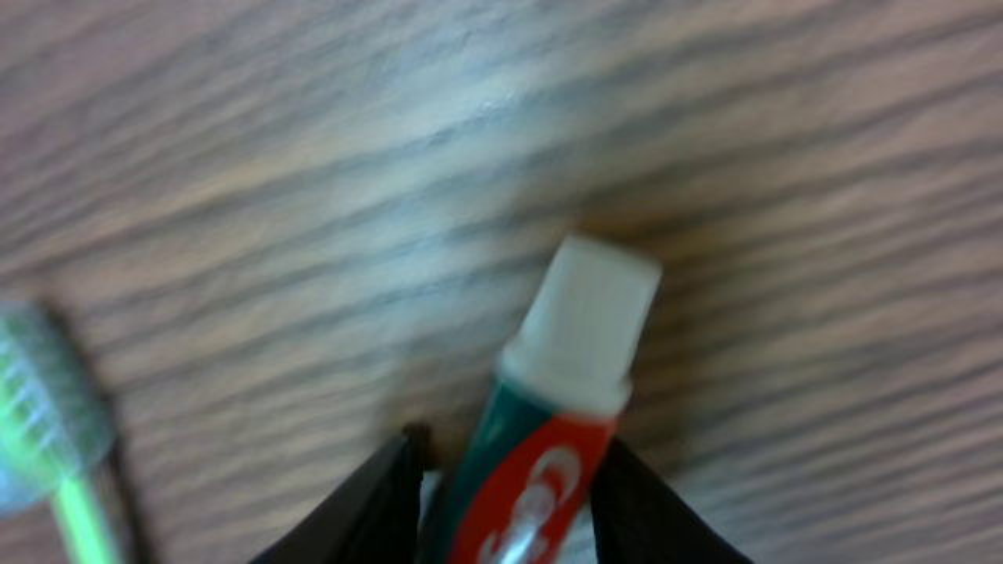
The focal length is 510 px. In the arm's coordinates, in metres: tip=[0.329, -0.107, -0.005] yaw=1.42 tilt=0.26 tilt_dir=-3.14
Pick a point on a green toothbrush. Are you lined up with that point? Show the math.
Green toothbrush: pixel (57, 433)
Going straight down, the gripper lands at: (495, 466)
Offset right in the picture ≈ -0.081 m
Offset up in the picture ≈ 0.006 m
Picture right, in the arm's axes = (cos(yaw), sin(yaw)) = (cos(1.42), sin(1.42)) = (0.150, 0.989)
Picture up, in the arm's axes = (-sin(yaw), cos(yaw)) = (-0.989, 0.150)
Move = offset right × picture right + offset up × picture up = -0.081 × (0.150, 0.989) + 0.006 × (-0.989, 0.150) = (-0.018, -0.079) m
New position = tip + move = (0.329, -0.107) + (-0.018, -0.079) = (0.311, -0.186) m
Distance to move = √((-0.018)² + (-0.079)²) = 0.081 m
Lined up (within 0.02 m)? 0.081 ≥ 0.02, so no
